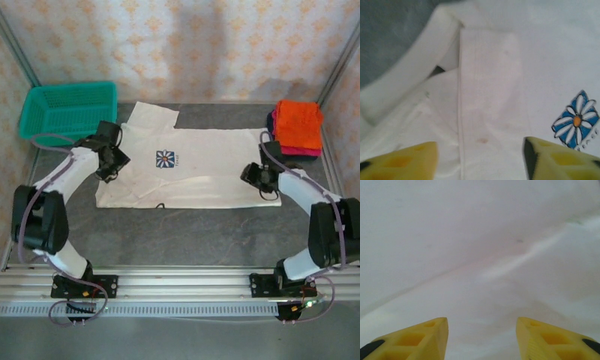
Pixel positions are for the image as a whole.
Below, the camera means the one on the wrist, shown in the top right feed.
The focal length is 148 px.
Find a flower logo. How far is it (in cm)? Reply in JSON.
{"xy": [577, 121], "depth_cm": 23.0}
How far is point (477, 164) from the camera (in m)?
0.197
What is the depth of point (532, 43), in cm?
18.6
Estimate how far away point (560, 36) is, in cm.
19.4
